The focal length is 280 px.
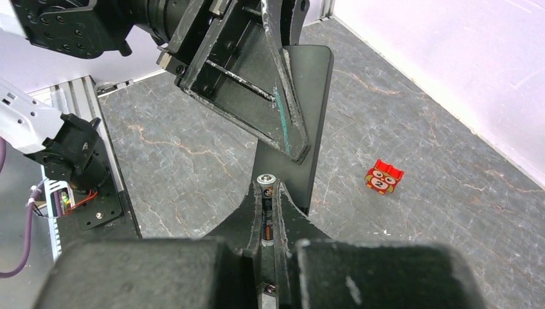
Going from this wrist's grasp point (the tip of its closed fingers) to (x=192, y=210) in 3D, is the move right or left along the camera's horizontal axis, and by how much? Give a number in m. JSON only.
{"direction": "left", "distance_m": 0.140}

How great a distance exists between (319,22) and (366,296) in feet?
3.055

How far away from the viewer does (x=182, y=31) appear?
16.7cm

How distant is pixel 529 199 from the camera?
529 millimetres

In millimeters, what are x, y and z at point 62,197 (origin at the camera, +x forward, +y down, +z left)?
(507, 78, 385)

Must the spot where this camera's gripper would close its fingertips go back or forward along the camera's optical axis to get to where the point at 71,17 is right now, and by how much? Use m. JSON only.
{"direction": "forward", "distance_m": 0.060}

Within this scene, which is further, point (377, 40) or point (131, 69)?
point (377, 40)

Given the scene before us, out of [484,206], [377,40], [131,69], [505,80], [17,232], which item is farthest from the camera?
[377,40]

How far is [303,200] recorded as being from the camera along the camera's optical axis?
15.8 cm

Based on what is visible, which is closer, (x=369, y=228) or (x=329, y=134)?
(x=369, y=228)

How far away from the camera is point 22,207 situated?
0.492m

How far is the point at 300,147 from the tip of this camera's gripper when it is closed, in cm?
2.8

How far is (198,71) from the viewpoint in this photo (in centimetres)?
16.7

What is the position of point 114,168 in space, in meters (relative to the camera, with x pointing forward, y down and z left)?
(0.542, 0.026, 0.307)

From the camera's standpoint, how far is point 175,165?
550 millimetres

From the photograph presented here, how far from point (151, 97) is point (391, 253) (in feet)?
2.305

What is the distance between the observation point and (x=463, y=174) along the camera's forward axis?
556 millimetres

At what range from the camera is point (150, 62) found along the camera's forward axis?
0.745 meters

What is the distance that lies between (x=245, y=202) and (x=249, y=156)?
0.459 m

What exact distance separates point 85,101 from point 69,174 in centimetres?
28.8

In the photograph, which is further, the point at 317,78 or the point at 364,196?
the point at 364,196

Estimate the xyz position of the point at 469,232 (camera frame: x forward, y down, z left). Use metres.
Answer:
(0.489, 0.137, -0.353)

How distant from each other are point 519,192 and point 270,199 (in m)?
0.645

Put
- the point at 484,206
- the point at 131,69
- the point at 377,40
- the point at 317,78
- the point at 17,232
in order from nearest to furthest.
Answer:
the point at 317,78
the point at 17,232
the point at 484,206
the point at 131,69
the point at 377,40

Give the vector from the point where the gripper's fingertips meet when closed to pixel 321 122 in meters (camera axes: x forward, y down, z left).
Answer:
(0.011, -0.036, -0.031)

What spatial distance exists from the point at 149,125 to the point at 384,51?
0.639 meters

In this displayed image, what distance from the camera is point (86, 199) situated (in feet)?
1.595
